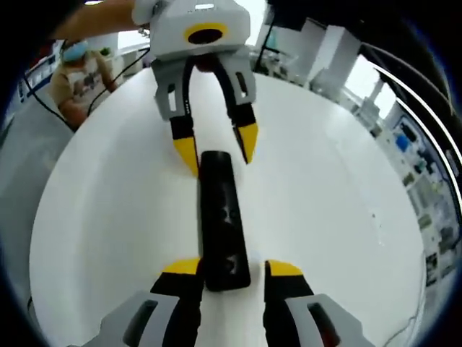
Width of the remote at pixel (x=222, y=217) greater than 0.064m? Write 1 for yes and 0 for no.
0
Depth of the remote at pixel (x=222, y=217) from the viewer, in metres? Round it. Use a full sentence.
Looking through the camera, the remote at pixel (x=222, y=217) is about 0.14m away.
